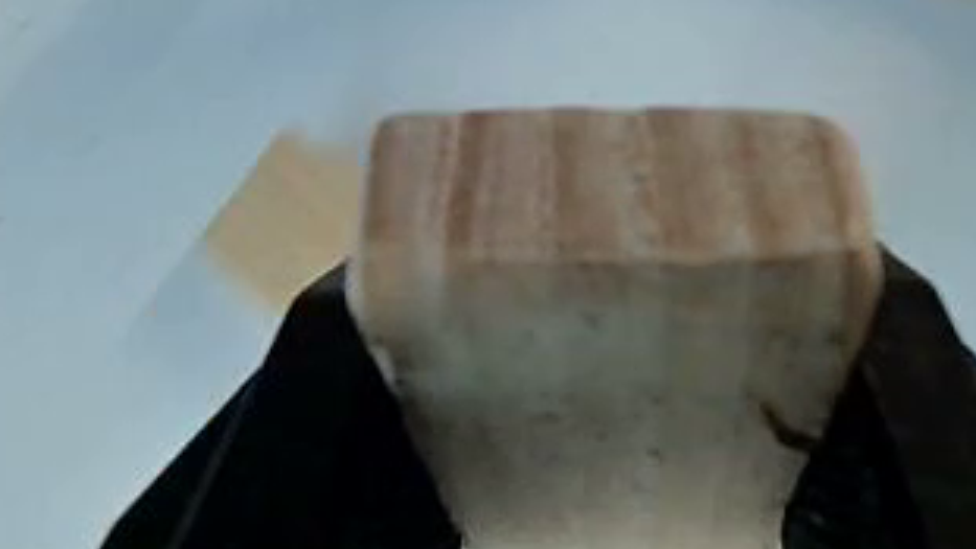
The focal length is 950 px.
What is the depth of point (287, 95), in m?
0.251
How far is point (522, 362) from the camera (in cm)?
6.5
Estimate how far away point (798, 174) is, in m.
0.063
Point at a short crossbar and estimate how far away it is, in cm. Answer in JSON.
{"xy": [613, 309], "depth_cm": 6.2}
